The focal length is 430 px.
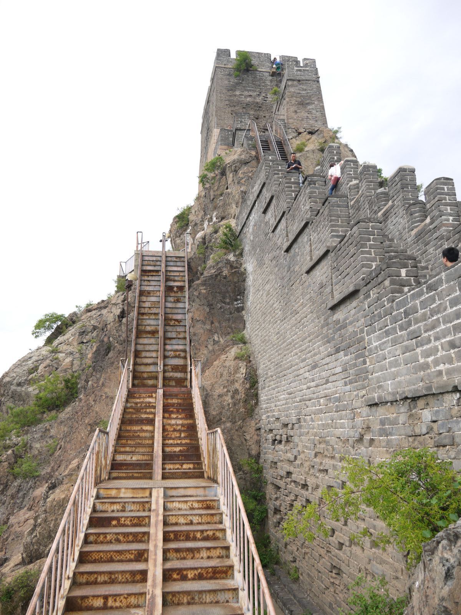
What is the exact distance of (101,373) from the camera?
13367 millimetres

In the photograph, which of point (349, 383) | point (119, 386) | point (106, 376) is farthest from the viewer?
point (106, 376)

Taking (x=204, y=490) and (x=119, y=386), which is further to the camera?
(x=119, y=386)

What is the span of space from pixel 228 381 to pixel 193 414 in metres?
1.91

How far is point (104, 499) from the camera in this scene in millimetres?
6562

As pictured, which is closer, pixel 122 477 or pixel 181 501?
pixel 181 501

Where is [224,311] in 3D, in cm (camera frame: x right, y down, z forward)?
(-19, 14, 1362)

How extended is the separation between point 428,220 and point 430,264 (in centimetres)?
92

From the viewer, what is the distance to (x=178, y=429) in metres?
9.30

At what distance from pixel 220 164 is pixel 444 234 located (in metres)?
12.6

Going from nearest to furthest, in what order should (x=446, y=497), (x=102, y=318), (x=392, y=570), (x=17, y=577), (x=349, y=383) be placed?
(x=446, y=497) → (x=392, y=570) → (x=349, y=383) → (x=17, y=577) → (x=102, y=318)

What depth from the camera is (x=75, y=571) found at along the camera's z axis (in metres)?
5.15

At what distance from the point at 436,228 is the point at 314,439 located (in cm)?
409

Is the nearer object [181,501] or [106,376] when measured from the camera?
[181,501]

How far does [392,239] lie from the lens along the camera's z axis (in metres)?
7.34

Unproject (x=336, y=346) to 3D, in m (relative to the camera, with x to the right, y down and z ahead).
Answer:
(1.71, 0.63, 6.93)

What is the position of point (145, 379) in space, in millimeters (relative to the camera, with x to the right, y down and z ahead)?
(-2318, 1961, 11711)

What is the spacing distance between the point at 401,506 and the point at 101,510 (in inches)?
176

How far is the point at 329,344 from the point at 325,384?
0.69m

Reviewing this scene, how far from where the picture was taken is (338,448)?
21.8ft

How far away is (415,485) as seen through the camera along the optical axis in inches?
160

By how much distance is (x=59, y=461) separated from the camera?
37.7 feet

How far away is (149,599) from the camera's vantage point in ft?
15.4
